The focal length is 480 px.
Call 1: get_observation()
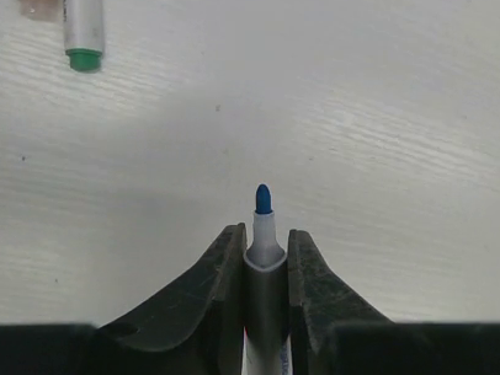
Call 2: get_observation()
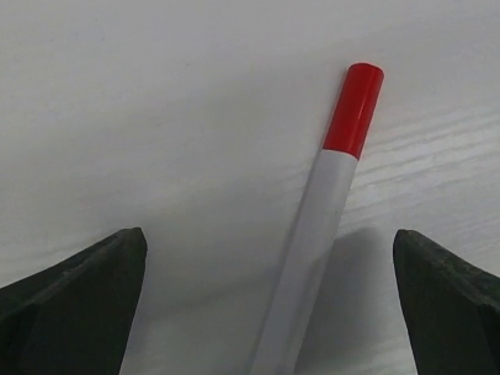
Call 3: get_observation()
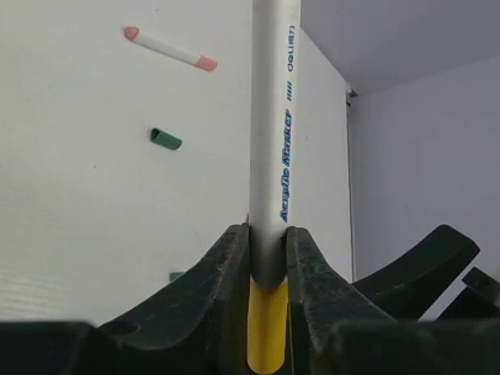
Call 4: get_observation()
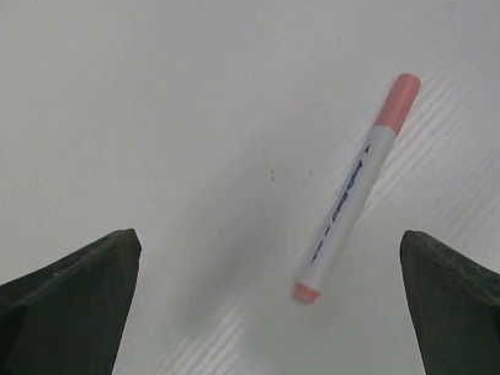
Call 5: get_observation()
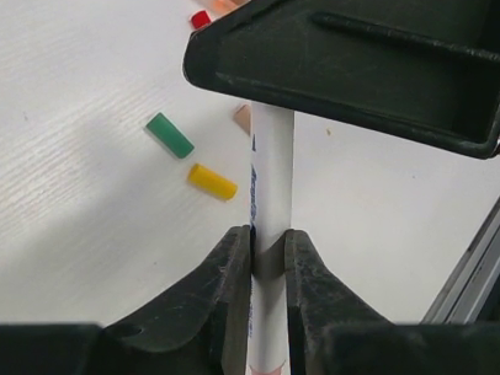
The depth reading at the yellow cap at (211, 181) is 12 inches.
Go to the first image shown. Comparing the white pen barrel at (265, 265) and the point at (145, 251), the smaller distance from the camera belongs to the white pen barrel at (265, 265).
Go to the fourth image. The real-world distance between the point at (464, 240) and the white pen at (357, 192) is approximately 2 inches.
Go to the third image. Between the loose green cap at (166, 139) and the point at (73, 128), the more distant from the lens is the loose green cap at (166, 139).
